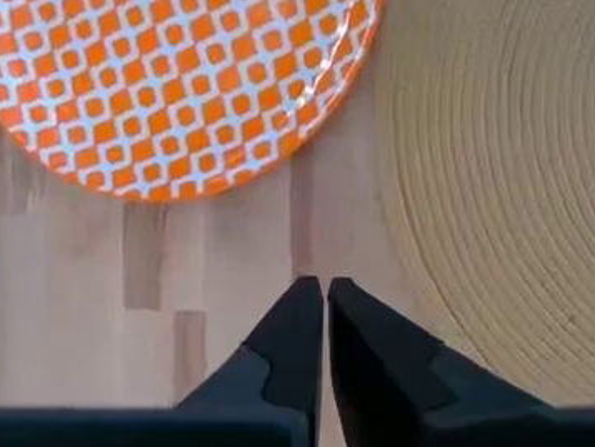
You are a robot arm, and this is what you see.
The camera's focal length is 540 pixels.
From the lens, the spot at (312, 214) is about 26.6 cm away.
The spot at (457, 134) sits 25.4 cm from the camera.
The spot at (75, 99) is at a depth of 26.8 cm.
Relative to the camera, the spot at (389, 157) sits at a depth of 25.9 cm.
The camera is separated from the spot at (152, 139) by 26.4 cm.
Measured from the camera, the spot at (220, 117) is 25.9 cm away.
